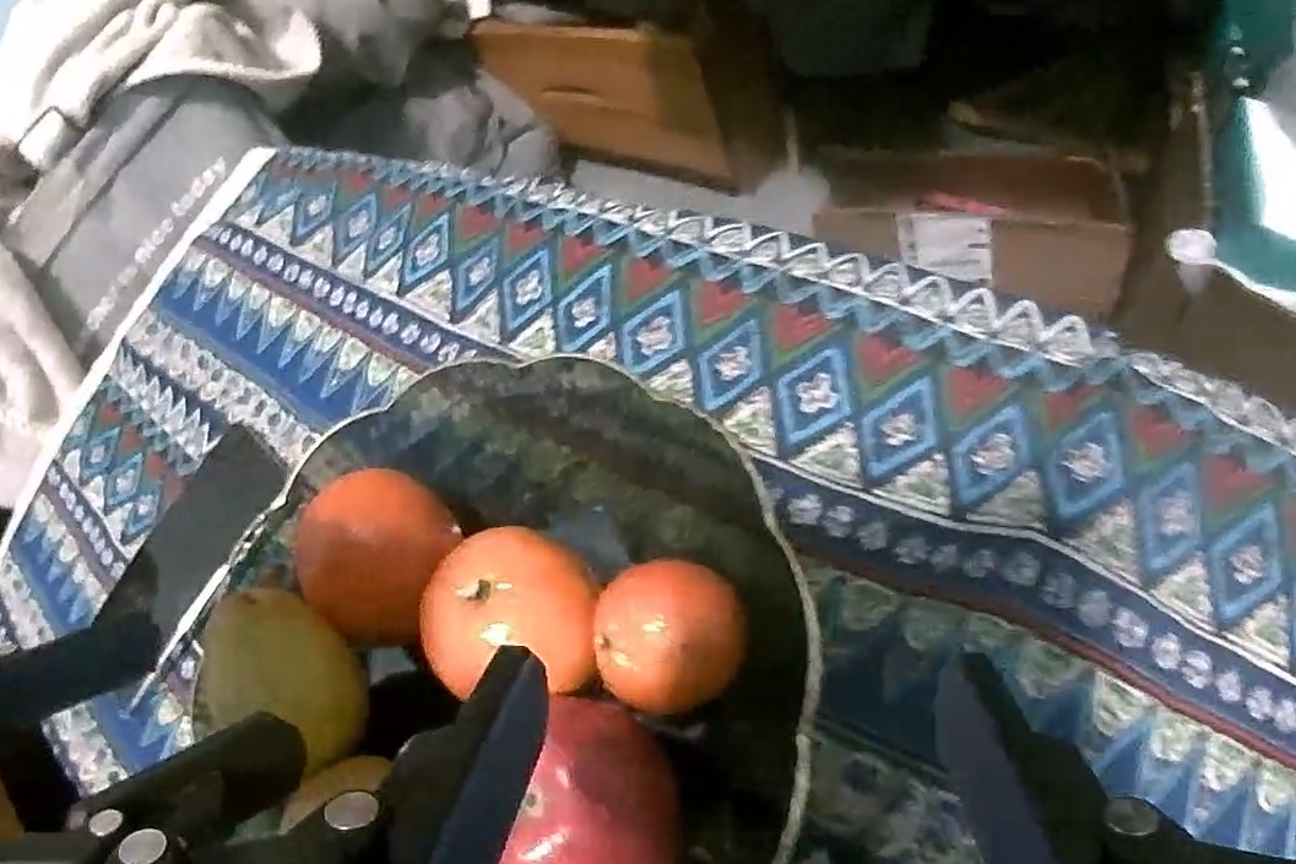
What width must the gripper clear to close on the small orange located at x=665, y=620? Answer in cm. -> Something like 4.5 centimeters.
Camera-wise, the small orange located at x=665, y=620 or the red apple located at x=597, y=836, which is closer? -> Closer: the red apple
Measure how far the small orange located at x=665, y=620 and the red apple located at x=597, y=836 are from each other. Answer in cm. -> approx 6.6 centimeters
